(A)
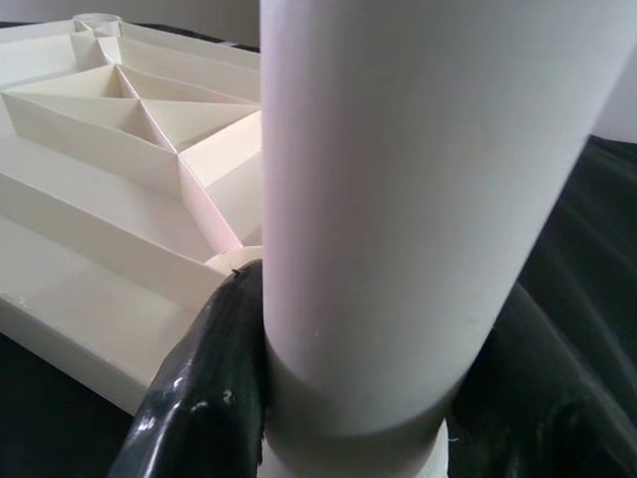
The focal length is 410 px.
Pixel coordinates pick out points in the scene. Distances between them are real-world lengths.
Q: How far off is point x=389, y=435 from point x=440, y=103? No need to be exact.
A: Roughly 2 in
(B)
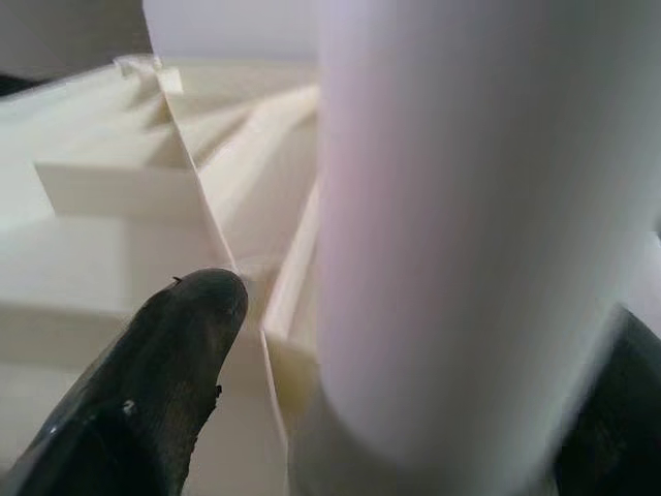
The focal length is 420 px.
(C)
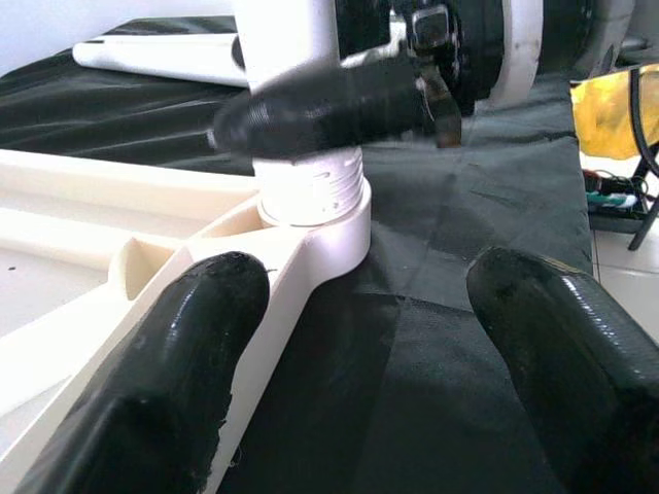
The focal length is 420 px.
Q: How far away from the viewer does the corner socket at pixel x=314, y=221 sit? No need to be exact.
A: Roughly 9 in
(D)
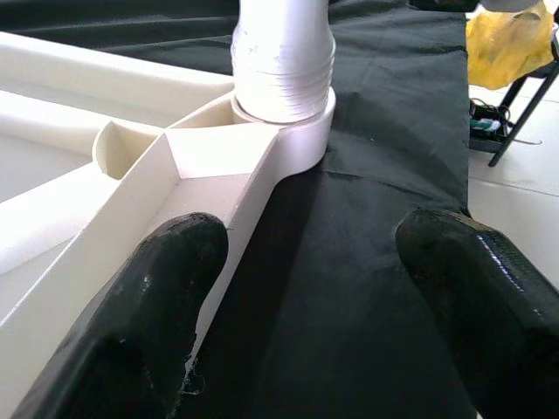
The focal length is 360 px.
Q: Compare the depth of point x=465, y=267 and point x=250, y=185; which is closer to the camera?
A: Point x=465, y=267
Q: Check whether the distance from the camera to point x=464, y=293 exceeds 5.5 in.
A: Nope
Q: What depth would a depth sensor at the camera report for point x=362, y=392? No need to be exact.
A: Roughly 6 in
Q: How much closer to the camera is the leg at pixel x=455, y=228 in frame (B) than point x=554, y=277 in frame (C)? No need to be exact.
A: 1 in
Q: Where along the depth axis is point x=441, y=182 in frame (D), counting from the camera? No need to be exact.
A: Roughly 9 in
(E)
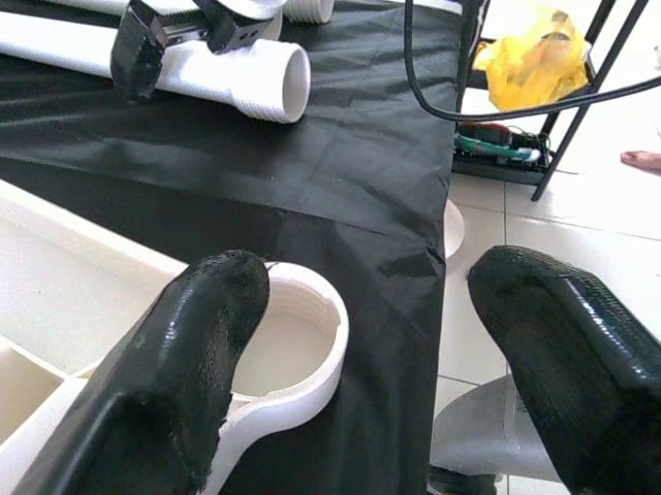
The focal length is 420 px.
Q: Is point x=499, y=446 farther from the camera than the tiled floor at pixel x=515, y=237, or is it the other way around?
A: The tiled floor at pixel x=515, y=237
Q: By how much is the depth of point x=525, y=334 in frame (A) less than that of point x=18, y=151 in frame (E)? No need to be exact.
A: 10 in
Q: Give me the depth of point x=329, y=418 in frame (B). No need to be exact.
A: Roughly 3 in
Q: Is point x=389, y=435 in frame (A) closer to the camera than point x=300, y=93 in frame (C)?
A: Yep
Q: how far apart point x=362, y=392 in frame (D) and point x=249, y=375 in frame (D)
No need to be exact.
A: Roughly 2 in
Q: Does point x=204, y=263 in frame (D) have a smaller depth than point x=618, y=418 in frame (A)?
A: Nope
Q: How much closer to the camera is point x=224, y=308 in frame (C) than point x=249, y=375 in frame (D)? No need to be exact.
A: 3 in
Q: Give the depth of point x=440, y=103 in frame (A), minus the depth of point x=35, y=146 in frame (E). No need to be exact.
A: -10 in
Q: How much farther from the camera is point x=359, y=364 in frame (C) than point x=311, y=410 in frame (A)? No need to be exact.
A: 5 in
